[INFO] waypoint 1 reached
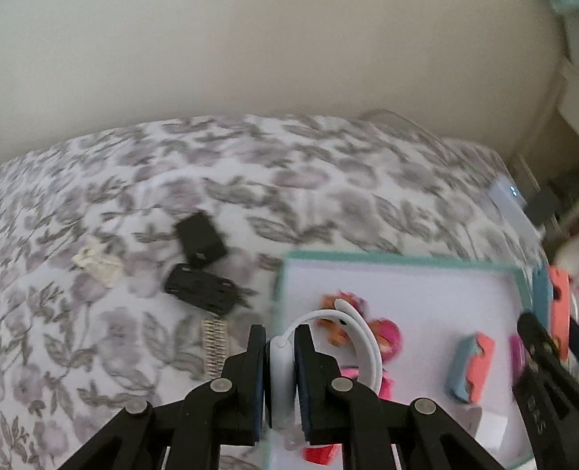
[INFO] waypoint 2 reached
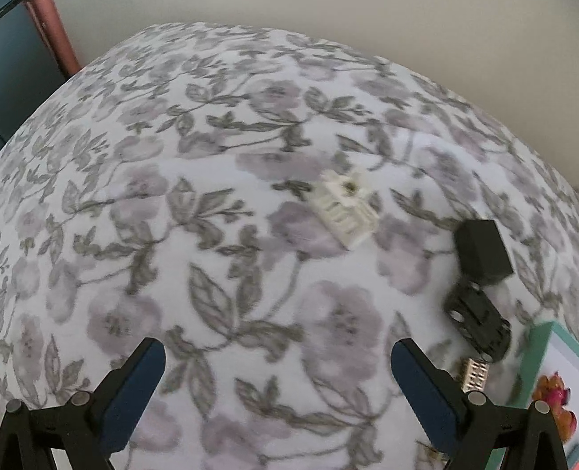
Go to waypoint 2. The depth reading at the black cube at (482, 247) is 0.177 metres.
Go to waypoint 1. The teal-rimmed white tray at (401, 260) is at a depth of 0.257 metres.
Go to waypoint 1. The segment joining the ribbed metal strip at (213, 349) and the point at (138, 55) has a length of 0.495 metres.
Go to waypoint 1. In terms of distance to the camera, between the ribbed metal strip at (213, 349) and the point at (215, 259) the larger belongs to the point at (215, 259).
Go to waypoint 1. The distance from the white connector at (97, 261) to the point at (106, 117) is 0.387 metres.
